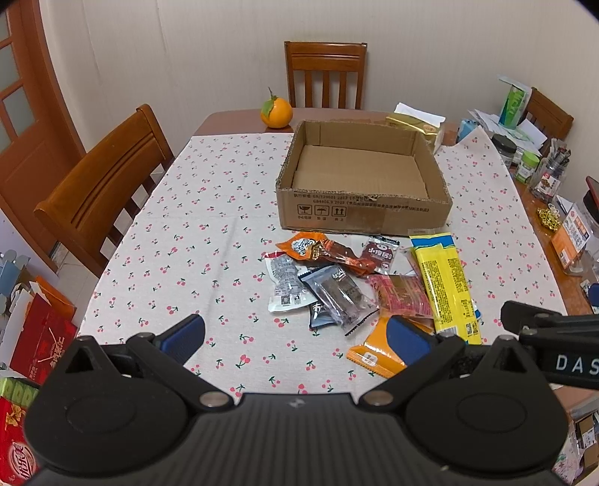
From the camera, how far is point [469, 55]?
Its depth is about 0.948 m.
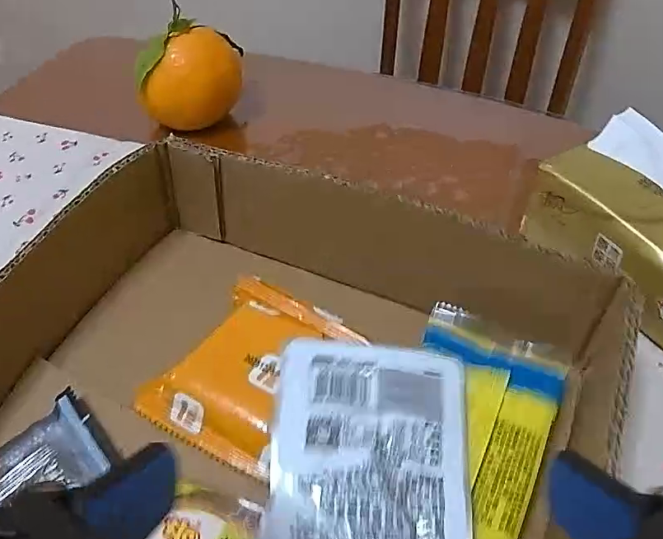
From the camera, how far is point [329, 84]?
Its depth is about 0.519 m.
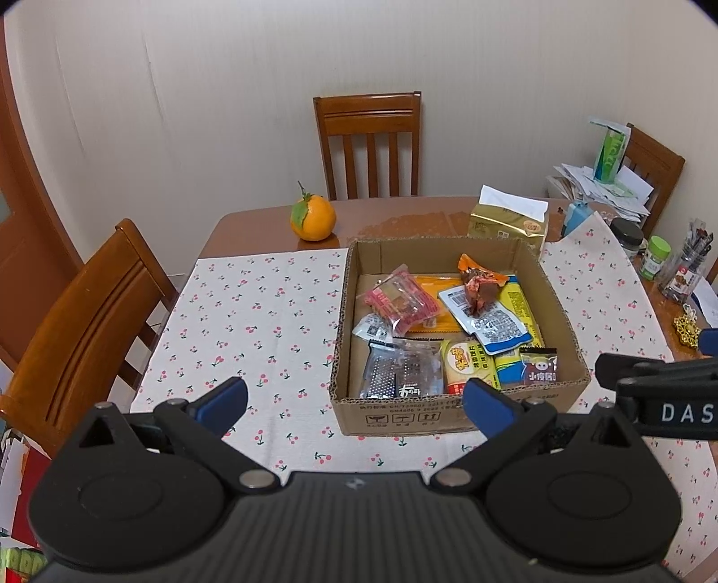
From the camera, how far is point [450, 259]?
Its depth is about 0.465 m.
